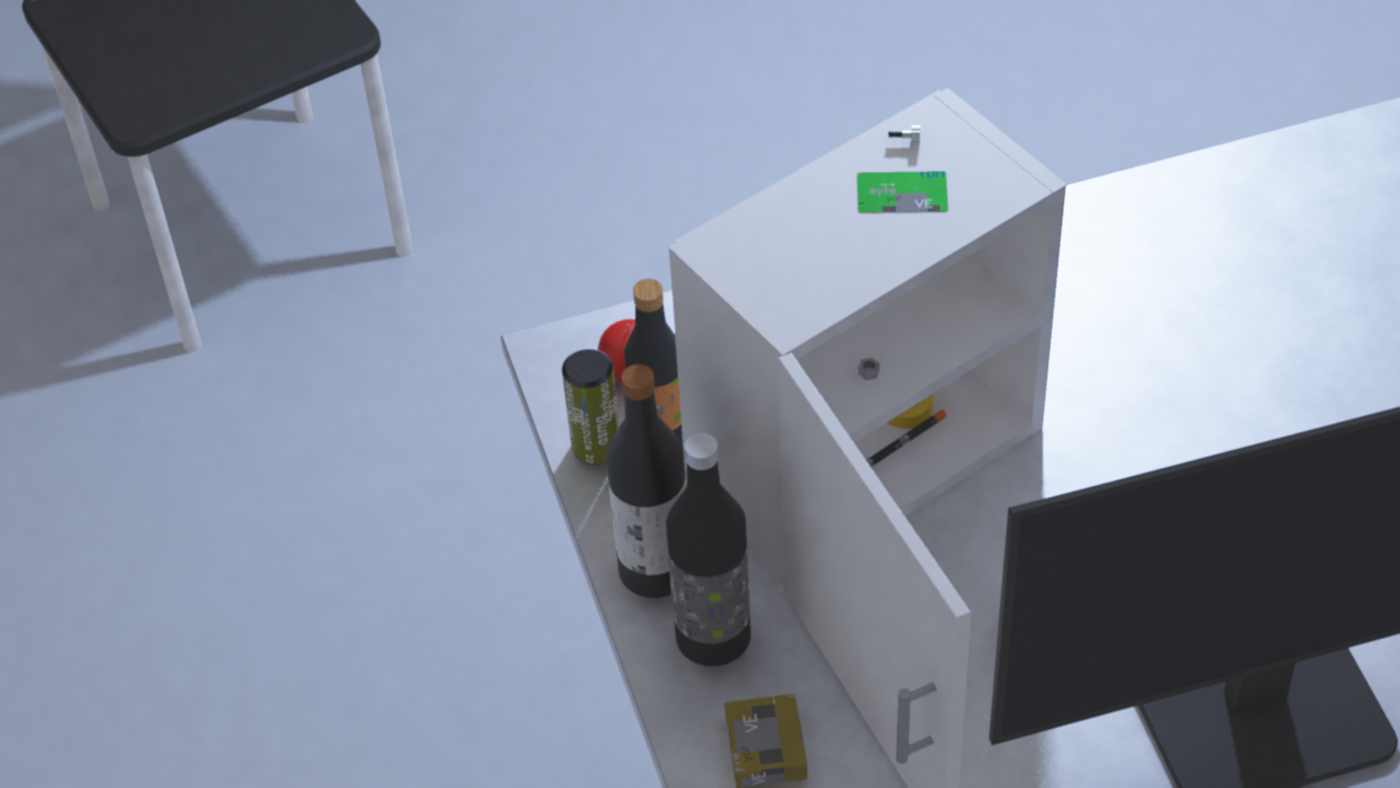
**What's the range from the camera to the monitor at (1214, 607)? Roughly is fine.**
2.3 m, roughly.

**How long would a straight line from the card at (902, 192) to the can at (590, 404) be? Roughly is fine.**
It comes to 0.4 m.

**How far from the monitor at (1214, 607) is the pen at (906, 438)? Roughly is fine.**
Around 0.5 m.

